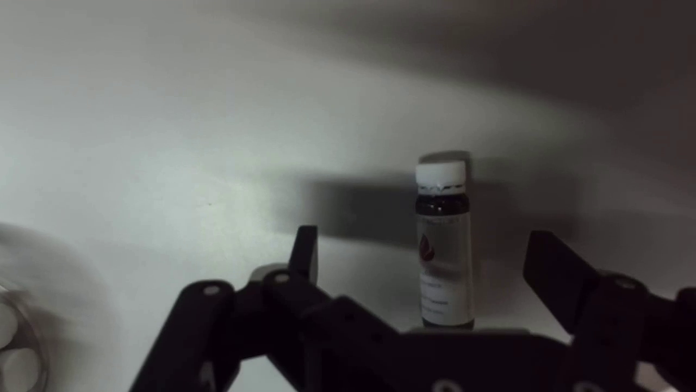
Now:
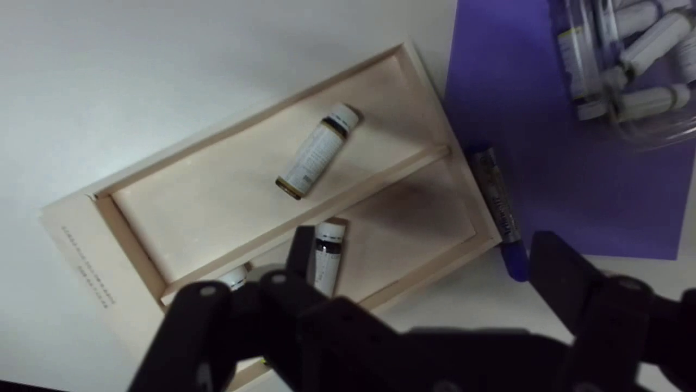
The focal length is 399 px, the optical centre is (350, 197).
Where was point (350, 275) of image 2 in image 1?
out of view
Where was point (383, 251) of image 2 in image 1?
out of view
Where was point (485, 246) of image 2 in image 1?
out of view
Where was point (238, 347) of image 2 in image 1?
on the gripper
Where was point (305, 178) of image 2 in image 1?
out of view
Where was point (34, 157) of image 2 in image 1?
out of view
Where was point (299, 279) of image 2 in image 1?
on the gripper
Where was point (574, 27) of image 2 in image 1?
out of view
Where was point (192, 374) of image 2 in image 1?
on the gripper
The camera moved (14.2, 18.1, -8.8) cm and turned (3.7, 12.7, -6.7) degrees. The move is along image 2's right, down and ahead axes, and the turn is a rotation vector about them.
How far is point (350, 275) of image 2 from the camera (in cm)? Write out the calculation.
In image 1: out of view, so can't triangulate
Estimated depth ≈ 32.6 cm
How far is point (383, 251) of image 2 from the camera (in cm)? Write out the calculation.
In image 1: out of view, so can't triangulate
Estimated depth ≈ 32.8 cm
